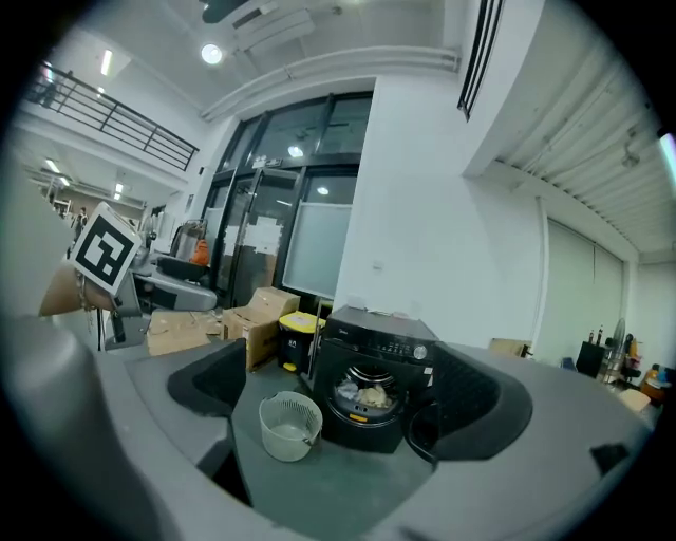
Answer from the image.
Report the depth value at the spot at (245, 141). I need it in feet. Round it.
=> 9
how far is the spot at (450, 181) from the spot at (245, 141) in real life
I need it in feet. Round it.
=> 14
What's the distance to the spot at (290, 225) from the camera position? I need it in feet. Round it.
=> 7
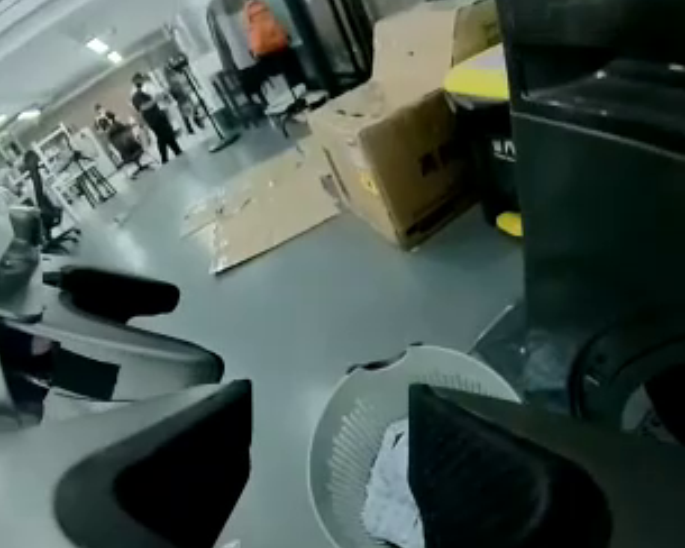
Report the depth value at the spot at (207, 306). I need it in feet. Round it.
=> 5
how far is the spot at (553, 25) from the spot at (185, 209) in real life
I need it in feet. Round it.
=> 9
What's the distance to the spot at (185, 209) from the camera position? I need it in feet. Round it.
=> 8
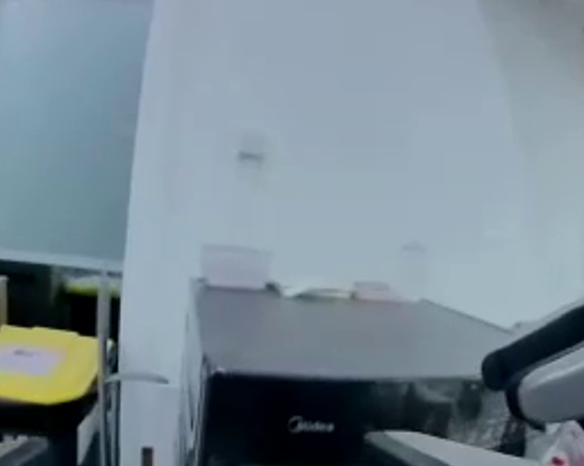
Report the depth value at the spot at (403, 10). I need it in feet. Round it.
=> 4
how far is the spot at (89, 112) from the spot at (521, 269) in real life
I need it in feet. Round it.
=> 7
What's the distance to the spot at (344, 139) from the camera position? I need it in feet. Round it.
=> 4
